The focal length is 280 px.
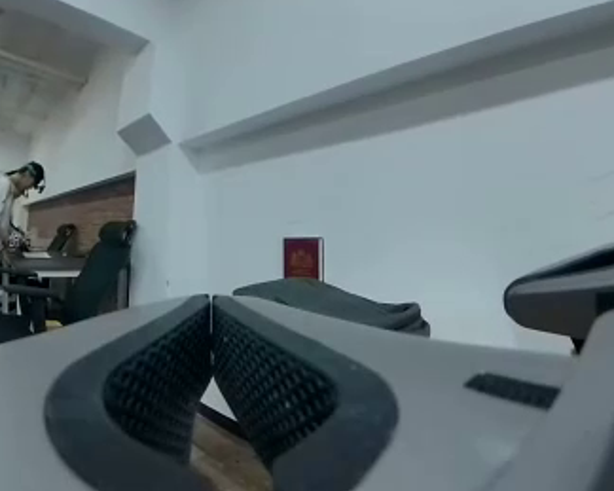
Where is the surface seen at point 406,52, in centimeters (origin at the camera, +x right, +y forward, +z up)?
(36.0, 80.8, 58.3)

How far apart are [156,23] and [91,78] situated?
1.794 metres

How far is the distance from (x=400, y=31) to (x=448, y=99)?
0.916ft

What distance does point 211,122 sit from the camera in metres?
1.216

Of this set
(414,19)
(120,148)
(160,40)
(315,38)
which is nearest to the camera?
(414,19)

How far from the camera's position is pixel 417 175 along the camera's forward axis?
0.982 meters

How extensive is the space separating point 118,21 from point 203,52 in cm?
57.5

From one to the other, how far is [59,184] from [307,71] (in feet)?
10.847

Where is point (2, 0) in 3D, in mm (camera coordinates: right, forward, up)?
(-1515, 544, 1193)

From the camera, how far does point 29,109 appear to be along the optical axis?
8.522 ft

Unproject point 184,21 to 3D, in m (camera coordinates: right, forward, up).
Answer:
(-0.694, 1.304, 1.384)

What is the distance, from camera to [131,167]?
5.552 feet

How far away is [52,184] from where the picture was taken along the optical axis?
2.700m

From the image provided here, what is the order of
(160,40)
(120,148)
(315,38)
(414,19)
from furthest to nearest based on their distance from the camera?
(120,148) → (160,40) → (315,38) → (414,19)

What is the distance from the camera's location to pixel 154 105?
1207 mm

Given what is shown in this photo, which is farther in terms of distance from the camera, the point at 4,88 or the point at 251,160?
the point at 4,88

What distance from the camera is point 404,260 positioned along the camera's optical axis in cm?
102.7

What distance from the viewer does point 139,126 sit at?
1274mm

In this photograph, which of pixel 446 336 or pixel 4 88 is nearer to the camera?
pixel 446 336

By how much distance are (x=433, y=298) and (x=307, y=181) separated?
0.622 m

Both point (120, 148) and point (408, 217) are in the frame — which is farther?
point (120, 148)

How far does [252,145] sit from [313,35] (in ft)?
1.894

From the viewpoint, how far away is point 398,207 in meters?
1.021
